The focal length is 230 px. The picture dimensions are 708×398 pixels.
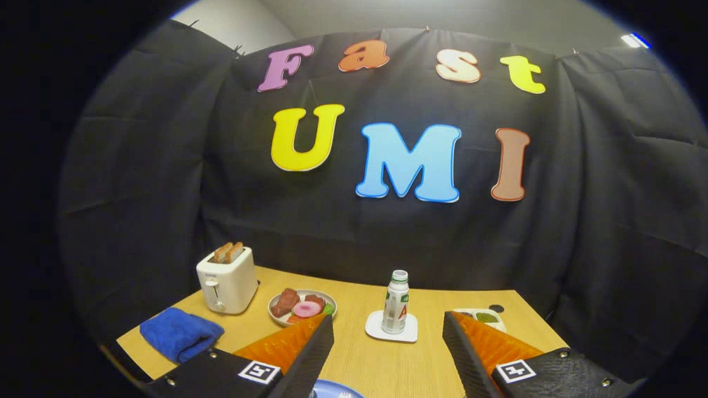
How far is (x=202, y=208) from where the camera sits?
30.16 inches

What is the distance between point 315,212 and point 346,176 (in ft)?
0.483

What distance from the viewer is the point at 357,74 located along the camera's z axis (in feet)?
2.063

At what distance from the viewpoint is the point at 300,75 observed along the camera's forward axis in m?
0.677

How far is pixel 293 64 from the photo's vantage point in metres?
0.686

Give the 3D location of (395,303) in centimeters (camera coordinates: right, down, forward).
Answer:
(7.2, 22.2, 38.1)

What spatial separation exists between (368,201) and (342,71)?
492mm

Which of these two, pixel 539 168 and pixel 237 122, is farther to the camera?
pixel 237 122

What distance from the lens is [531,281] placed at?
49.0 centimetres

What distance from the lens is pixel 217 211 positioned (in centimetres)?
75.1

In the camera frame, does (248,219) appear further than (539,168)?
Yes

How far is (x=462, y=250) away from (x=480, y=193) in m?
0.187

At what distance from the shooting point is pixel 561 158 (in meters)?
0.461

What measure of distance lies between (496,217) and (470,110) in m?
0.359

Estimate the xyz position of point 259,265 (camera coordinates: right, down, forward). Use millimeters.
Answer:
(-333, 247, 713)

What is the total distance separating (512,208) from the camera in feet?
1.732

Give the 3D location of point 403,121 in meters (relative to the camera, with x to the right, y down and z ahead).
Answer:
(0.129, -0.251, 0.595)

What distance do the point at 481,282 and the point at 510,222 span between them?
21.9cm

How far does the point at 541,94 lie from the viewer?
48.0 cm

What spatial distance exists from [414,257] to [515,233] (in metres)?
0.307
